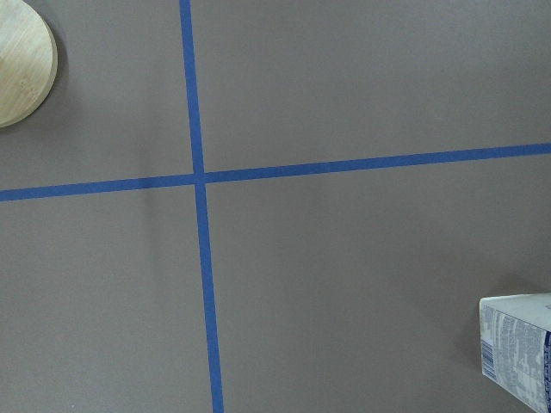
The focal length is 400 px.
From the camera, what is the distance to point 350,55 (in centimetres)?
37.6

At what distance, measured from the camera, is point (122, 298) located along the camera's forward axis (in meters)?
0.365

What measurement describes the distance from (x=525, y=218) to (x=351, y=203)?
0.541 feet

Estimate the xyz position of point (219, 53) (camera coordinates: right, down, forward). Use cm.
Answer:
(-5.3, -14.5, 37.3)

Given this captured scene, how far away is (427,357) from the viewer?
371 mm

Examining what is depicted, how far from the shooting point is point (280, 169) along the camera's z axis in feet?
1.219

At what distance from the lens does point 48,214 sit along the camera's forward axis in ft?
1.199

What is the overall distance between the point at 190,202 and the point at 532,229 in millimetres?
321

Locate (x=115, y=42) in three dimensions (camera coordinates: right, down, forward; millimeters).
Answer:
(-149, -154, 371)

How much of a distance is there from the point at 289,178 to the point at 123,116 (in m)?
0.164

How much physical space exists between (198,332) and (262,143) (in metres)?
0.184

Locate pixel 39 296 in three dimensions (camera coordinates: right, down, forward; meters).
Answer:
(-0.215, 0.080, 0.364)

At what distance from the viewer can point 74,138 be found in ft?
1.207

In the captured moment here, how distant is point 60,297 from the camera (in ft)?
1.194

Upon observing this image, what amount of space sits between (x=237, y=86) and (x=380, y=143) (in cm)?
14.3

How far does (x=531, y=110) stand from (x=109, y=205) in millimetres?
405

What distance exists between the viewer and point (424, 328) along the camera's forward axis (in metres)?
0.371

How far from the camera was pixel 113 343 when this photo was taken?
0.364 metres
